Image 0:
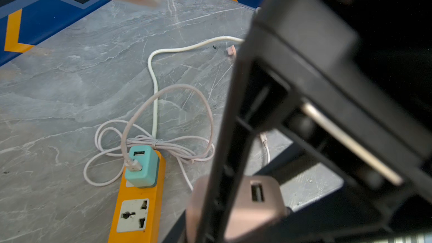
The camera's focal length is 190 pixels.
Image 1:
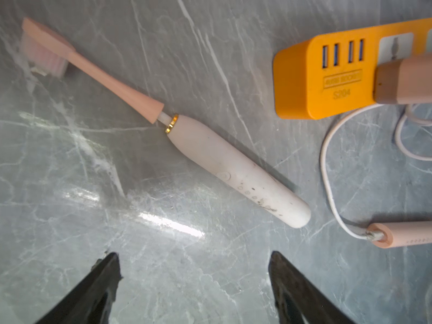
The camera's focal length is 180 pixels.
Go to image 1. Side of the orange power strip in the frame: right.
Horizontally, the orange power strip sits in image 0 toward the left.
